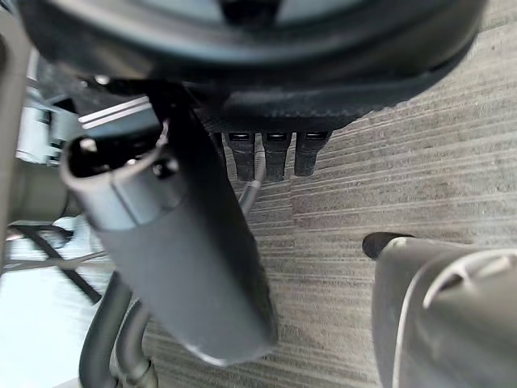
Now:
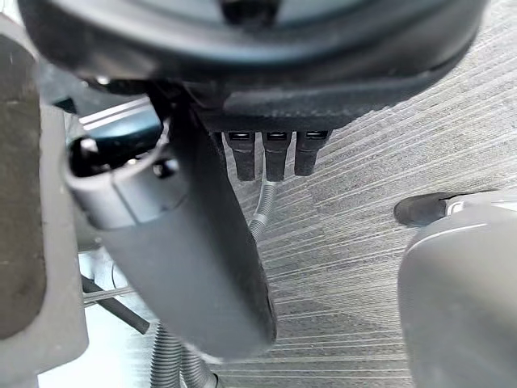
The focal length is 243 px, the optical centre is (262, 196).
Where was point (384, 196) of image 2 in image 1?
[357, 225]
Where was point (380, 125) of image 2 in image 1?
[372, 154]
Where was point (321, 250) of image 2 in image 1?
[288, 261]
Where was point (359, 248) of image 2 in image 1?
[323, 268]
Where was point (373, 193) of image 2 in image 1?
[349, 219]
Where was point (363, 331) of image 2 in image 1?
[306, 346]
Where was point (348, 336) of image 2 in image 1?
[292, 348]
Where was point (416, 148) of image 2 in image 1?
[399, 185]
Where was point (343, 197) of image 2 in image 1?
[320, 215]
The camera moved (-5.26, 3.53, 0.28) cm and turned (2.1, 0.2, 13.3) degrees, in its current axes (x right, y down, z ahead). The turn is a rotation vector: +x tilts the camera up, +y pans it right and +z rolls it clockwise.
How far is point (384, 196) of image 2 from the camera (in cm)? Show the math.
Match in image 1: (357, 225)
Lens distortion: small
With the camera's turn undone = (357, 225) rotated by (-2.1, -0.2, -13.3) degrees = (362, 211)
Disparity in x = 362 - 384 = -22 px
Pixels from centre = 362 - 262 = 100 px
Depth = (focal length * move right - pixels from centre * move ahead) / disparity = (243 * (-5.26) - 100 * 0.28) / (-22) = (-1278.18 - 28) / (-22) = -1306.18 / (-22) = 59.4 cm
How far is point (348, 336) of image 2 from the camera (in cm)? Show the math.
Match in image 1: (292, 348)
Lens distortion: small
With the camera's turn undone = (292, 348) rotated by (-2.1, -0.2, -13.3) degrees = (328, 349)
Disparity in x = 328 - 348 = -20 px
Pixels from centre = 328 - 262 = 66 px
Depth = (focal length * move right - pixels from centre * move ahead) / disparity = (243 * (-5.26) - 66 * 0.28) / (-20) = (-1278.18 - 18.48) / (-20) = -1296.66 / (-20) = 64.8 cm
